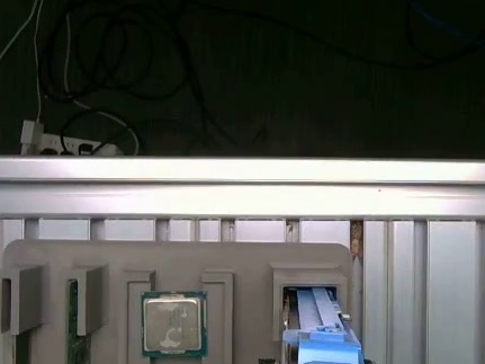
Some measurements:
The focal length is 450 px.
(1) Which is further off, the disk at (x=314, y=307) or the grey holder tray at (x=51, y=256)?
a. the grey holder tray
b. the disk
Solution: a.
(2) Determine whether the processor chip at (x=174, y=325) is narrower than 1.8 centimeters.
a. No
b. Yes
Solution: a.
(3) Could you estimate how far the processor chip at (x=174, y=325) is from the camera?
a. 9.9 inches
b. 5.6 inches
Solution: a.
